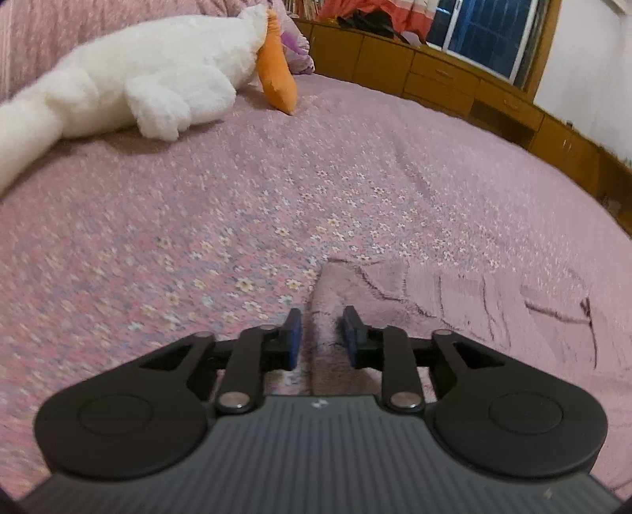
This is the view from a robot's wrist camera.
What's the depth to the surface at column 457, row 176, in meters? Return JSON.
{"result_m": 0.462}
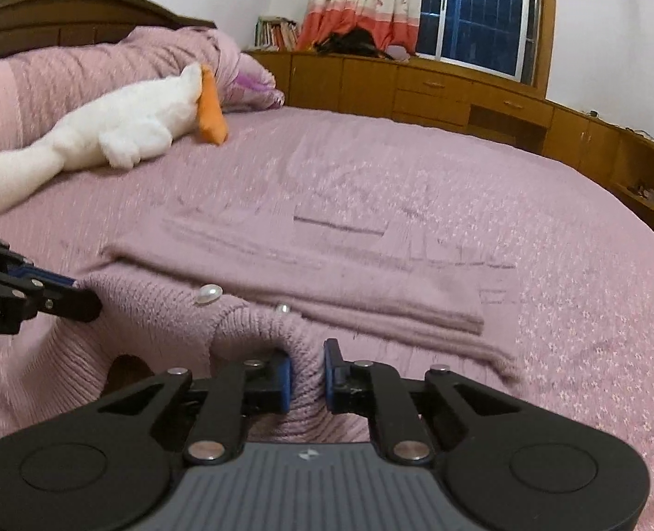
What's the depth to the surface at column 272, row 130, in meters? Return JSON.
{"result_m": 1.035}
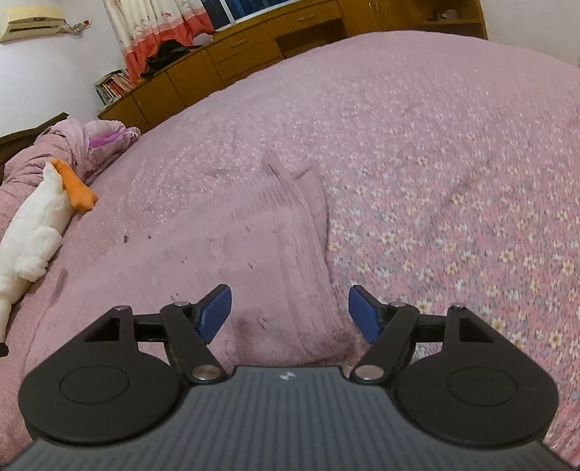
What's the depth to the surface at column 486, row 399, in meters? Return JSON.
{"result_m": 0.039}
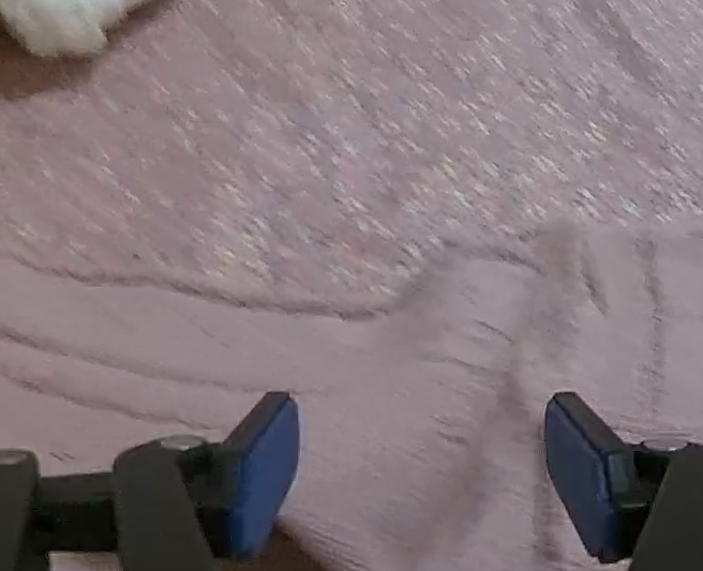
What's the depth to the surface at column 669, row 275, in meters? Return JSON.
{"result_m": 0.319}
